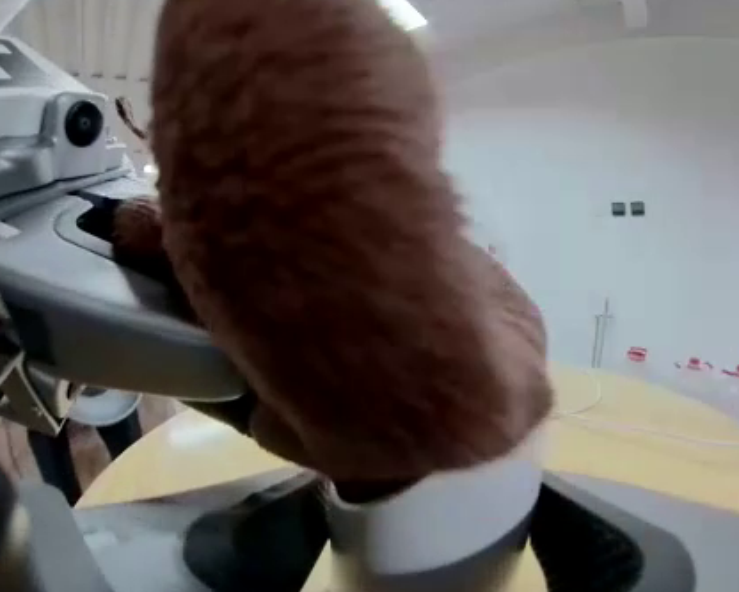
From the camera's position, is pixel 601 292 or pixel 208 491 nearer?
pixel 208 491

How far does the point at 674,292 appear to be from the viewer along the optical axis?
920 millimetres

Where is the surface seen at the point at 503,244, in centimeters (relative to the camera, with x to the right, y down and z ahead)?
(89.3, -37.6, 170.5)

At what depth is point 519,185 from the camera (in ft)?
5.288

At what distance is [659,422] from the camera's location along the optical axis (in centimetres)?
14.1

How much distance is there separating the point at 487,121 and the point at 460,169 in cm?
41.3

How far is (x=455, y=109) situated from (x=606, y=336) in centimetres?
200.4

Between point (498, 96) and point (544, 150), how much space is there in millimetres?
583

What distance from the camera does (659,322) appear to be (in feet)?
3.185

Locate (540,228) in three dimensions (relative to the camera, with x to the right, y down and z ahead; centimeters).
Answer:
(106.9, -47.2, 152.1)

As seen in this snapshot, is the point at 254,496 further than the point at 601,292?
No

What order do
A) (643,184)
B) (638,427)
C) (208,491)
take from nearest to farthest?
(208,491) < (638,427) < (643,184)

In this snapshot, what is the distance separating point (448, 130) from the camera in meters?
1.987

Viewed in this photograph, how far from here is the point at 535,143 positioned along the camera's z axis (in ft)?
4.965

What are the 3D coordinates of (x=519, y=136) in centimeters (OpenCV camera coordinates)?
(96.4, -114.3, 158.8)

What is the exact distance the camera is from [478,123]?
1.805 m

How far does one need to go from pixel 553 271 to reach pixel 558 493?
70.69 inches

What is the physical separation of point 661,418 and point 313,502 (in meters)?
0.302

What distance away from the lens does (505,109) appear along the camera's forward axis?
1.645 m

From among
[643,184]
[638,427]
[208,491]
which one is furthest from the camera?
[643,184]

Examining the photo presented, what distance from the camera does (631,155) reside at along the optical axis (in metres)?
1.080

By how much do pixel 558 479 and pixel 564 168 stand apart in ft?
6.451
